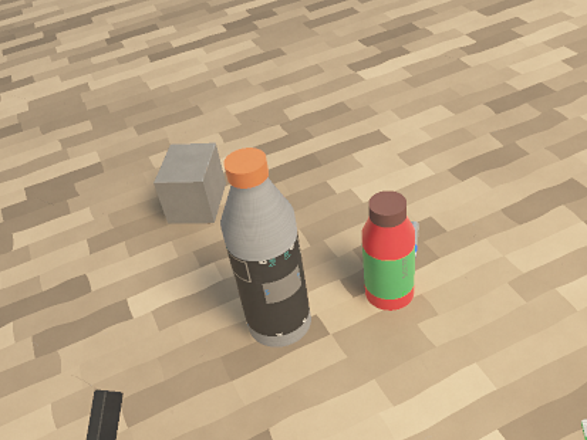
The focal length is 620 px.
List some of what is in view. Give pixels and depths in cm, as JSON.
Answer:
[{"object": "bottle", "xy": [388, 251], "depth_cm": 49.3}, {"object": "box", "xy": [191, 183], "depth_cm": 62.2}]

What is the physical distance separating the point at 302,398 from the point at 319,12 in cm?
71.8

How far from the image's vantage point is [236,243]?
1.474 ft

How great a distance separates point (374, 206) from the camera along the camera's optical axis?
0.485m

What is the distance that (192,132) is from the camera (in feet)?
2.602

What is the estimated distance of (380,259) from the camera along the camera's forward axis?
501 millimetres

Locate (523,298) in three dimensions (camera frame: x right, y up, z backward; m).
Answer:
(0.200, -0.068, -0.534)

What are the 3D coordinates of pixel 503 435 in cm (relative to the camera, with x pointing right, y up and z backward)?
(15.3, -15.6, -44.5)

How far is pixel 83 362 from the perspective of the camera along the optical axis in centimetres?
54.0

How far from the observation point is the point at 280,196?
45.2 cm

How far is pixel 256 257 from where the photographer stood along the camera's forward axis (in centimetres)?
45.3

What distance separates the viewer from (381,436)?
456 millimetres
